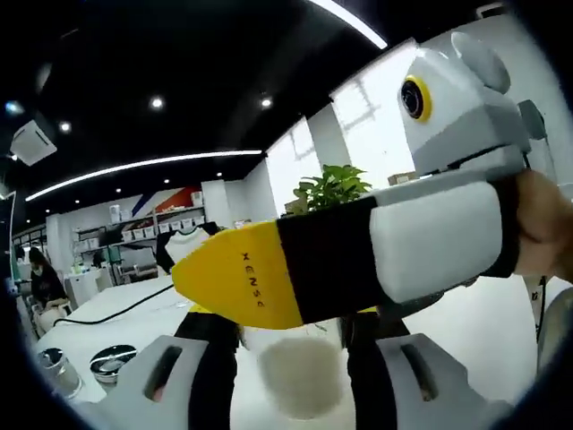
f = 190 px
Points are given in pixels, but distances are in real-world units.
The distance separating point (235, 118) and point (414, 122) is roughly 361 cm.
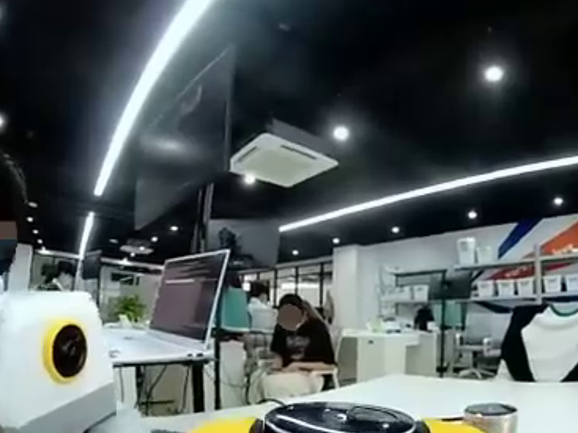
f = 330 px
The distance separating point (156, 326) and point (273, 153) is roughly 265 cm.
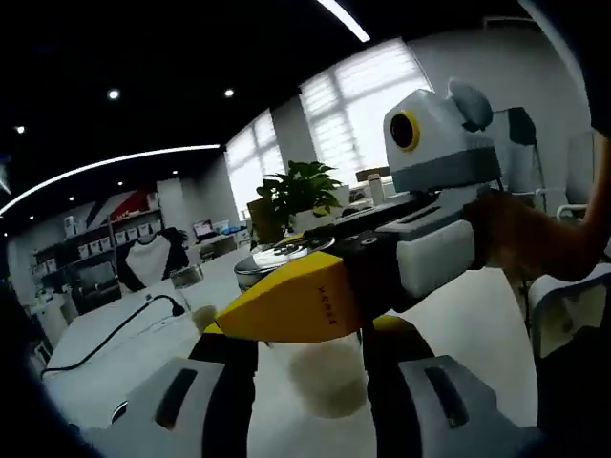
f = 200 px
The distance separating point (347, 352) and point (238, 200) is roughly 431 cm.
